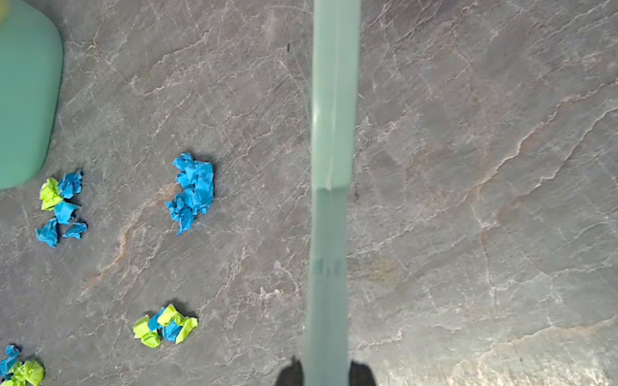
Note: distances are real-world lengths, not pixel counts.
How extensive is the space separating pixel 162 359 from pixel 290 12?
0.306m

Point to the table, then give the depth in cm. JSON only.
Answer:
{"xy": [579, 164], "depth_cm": 24.8}

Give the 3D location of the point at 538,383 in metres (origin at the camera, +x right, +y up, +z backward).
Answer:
(0.132, -0.100, -0.274)

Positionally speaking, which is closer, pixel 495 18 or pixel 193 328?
pixel 495 18

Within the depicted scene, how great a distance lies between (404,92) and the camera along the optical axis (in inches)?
11.52

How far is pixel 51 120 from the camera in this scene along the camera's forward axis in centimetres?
48.0

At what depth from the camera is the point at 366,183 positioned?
313 mm

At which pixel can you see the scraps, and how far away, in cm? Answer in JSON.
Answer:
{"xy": [190, 191], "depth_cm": 38.3}

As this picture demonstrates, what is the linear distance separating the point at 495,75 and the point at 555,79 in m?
0.032

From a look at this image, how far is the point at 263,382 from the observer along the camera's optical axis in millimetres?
376

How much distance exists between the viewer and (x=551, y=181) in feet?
0.842

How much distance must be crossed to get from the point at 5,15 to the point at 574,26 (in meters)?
0.457

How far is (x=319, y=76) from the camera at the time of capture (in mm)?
99

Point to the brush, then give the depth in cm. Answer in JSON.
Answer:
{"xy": [338, 21], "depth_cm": 9.6}

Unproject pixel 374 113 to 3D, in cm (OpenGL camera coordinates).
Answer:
(4.5, 5.1, -30.4)

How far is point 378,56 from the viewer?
29.8 cm

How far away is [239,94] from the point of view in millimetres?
359

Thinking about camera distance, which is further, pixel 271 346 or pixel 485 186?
pixel 271 346

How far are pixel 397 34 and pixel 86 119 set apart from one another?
328mm
